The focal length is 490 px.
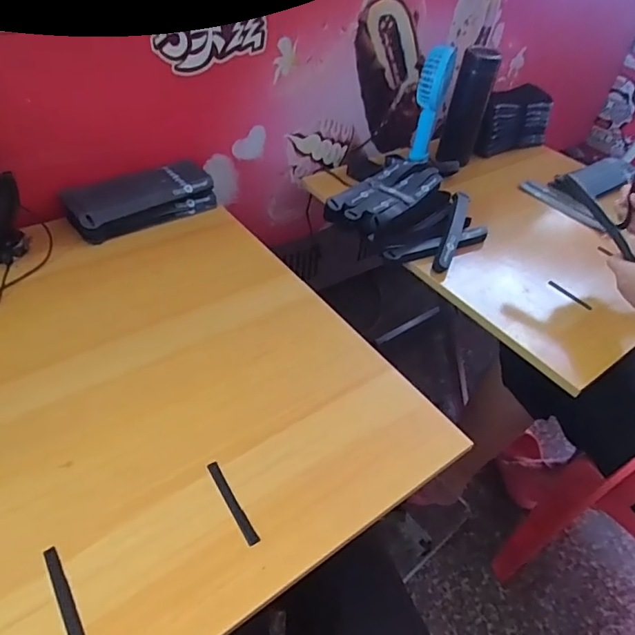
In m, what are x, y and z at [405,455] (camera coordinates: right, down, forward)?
(0.085, 0.133, 0.476)

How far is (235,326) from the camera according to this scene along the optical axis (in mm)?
555

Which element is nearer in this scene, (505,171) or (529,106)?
(529,106)

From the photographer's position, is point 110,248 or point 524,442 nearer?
point 110,248

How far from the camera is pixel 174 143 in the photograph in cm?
76.7

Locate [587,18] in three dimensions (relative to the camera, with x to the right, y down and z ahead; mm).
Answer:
(780, -864, 1429)

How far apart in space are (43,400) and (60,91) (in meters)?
0.419

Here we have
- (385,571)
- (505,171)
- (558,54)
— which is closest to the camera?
(385,571)

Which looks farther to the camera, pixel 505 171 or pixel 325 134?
pixel 505 171

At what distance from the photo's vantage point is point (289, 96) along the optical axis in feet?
2.779

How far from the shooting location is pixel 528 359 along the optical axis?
663 mm

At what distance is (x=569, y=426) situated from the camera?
763 millimetres

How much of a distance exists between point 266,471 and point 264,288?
22.5 centimetres

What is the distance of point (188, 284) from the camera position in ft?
1.939

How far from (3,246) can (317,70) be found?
1.840 ft

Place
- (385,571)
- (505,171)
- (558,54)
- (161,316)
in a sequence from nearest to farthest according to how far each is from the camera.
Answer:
(385,571) → (161,316) → (505,171) → (558,54)

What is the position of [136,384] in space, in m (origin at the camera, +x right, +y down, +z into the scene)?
(-0.184, 0.068, 0.502)

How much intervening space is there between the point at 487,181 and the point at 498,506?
2.544 ft

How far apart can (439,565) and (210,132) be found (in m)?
0.901

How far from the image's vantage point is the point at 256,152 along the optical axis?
87.6 centimetres

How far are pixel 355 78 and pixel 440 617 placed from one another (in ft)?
3.255

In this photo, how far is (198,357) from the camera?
0.527m

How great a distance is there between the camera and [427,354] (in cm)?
129.9
